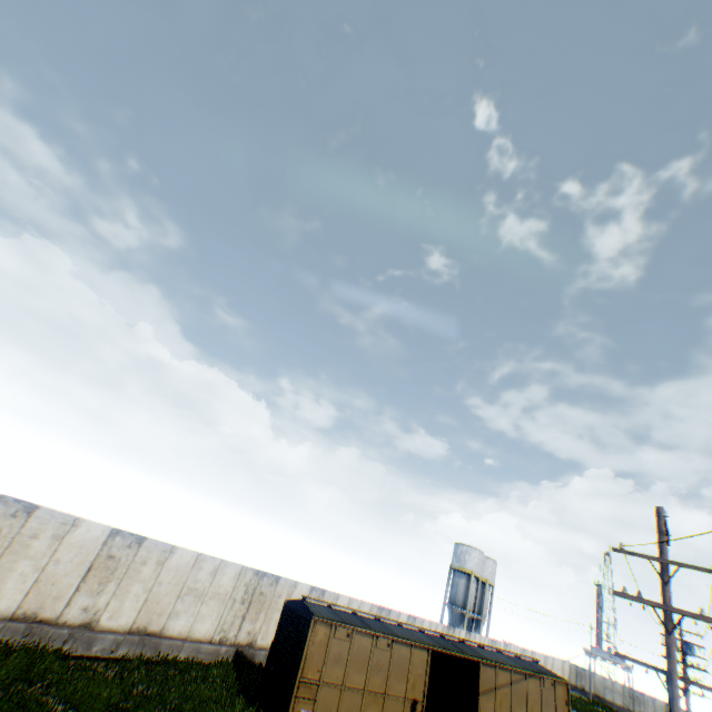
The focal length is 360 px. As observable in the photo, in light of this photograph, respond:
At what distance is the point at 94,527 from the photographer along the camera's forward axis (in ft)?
40.1

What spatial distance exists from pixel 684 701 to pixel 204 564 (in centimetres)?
3212

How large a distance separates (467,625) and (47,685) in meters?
55.4

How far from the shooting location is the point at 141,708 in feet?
31.8

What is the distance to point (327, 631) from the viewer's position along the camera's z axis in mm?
12375

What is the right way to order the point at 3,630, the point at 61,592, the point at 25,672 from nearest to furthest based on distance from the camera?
the point at 25,672 → the point at 3,630 → the point at 61,592

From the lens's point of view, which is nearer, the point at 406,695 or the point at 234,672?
the point at 406,695

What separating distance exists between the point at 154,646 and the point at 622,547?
1641 cm

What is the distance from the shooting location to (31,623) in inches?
428

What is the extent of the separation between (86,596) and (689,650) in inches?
1404

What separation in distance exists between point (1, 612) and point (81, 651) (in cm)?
289

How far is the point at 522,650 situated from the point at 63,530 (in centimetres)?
5252

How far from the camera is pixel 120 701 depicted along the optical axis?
1017cm

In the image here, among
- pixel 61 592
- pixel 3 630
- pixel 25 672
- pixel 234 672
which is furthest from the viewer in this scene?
pixel 234 672

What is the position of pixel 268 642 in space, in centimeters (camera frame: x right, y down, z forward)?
(-417, 1369, 1702)

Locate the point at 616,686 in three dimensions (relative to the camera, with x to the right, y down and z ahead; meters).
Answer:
(40.01, 50.76, 54.59)

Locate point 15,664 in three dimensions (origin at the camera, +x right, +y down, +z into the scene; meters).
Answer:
(-8.99, 8.14, 9.38)

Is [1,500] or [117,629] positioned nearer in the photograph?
[1,500]

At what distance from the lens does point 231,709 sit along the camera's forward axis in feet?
38.6

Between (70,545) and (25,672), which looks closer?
(25,672)

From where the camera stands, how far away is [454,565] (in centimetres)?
4956

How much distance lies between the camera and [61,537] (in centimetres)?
1157

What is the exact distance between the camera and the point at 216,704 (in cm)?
1166
